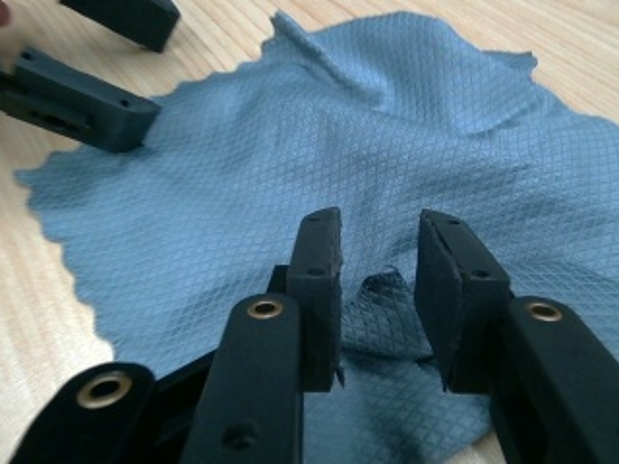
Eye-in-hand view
The spot at (488, 376) is at a depth of 0.073 m.
Of the spot at (453, 20) and the spot at (138, 312), nearest the camera position is the spot at (138, 312).
The estimated depth of the spot at (335, 426) from the camera is 0.095 m.
By my estimate, the spot at (252, 434) is 0.048 m from the camera.
